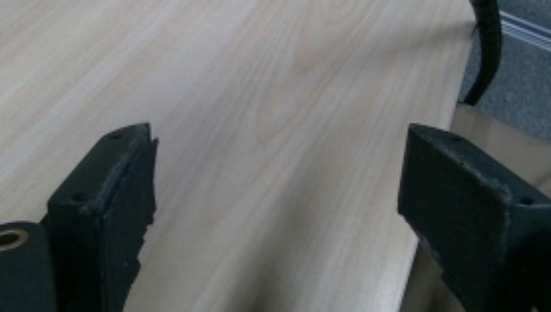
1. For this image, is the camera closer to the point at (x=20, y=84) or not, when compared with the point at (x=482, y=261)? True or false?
False.
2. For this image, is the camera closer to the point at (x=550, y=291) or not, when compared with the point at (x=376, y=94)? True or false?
True.
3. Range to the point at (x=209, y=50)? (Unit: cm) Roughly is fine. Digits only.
19
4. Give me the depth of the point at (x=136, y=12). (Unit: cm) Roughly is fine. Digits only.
20
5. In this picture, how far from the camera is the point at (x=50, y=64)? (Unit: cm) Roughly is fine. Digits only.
18
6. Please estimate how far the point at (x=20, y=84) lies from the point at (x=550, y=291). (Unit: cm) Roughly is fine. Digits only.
18
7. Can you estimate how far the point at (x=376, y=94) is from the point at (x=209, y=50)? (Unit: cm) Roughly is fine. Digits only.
8
